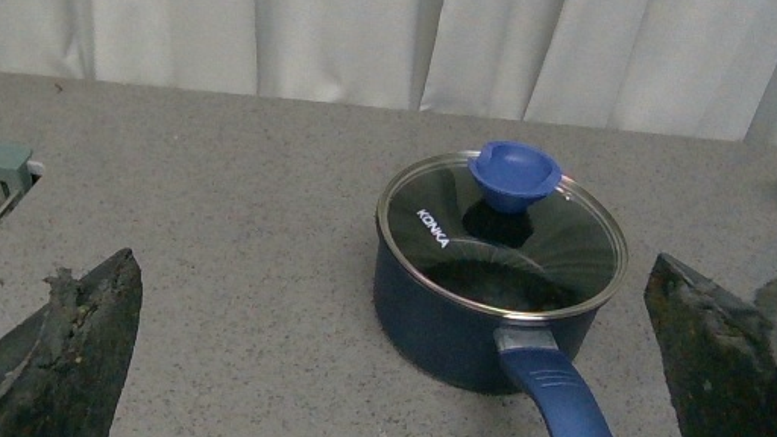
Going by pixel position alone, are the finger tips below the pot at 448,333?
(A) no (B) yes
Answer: A
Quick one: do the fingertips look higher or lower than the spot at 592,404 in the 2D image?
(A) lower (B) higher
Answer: B
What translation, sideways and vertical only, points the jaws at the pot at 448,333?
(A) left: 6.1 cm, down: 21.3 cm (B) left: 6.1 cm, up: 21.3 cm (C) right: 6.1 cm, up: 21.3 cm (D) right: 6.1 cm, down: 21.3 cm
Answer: D
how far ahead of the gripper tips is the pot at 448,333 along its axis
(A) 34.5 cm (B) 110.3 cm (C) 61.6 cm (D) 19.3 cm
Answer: D
